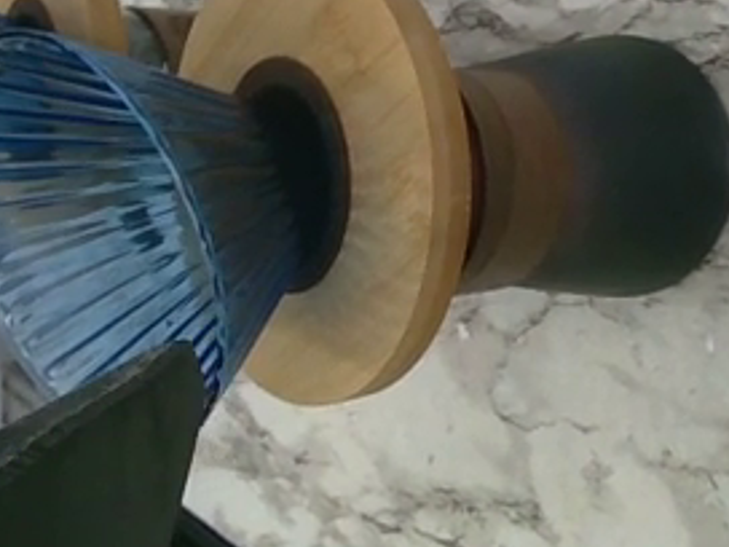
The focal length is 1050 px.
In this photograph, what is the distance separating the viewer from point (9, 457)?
109 millimetres

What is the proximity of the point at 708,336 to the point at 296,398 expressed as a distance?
0.481 feet

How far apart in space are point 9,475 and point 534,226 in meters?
0.202

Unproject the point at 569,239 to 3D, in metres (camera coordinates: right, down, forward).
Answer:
(0.060, -0.010, 0.301)

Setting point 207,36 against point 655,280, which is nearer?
point 207,36

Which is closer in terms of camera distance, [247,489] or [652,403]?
[652,403]

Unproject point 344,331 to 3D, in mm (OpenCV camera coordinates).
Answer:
(-4, 14, 261)

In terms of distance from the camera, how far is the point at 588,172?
0.295 metres

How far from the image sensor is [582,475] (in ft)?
1.310

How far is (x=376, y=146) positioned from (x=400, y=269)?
0.029 metres

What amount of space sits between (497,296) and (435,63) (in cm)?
20.5

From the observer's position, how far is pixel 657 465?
0.368 m

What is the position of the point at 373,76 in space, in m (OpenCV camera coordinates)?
(0.003, -0.045, 0.242)

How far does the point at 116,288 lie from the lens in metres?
0.273

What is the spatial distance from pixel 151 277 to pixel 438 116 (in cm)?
8.8

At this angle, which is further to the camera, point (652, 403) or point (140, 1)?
point (140, 1)

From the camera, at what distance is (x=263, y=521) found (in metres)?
0.602

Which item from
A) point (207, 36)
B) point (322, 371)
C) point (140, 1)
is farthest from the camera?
point (140, 1)

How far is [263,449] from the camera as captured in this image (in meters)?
0.593

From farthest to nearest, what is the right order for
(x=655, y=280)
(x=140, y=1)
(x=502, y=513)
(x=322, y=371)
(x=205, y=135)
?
1. (x=140, y=1)
2. (x=502, y=513)
3. (x=655, y=280)
4. (x=322, y=371)
5. (x=205, y=135)

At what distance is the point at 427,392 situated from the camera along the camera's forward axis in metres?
0.472

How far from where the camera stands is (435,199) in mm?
231

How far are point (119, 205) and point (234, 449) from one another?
14.44 inches
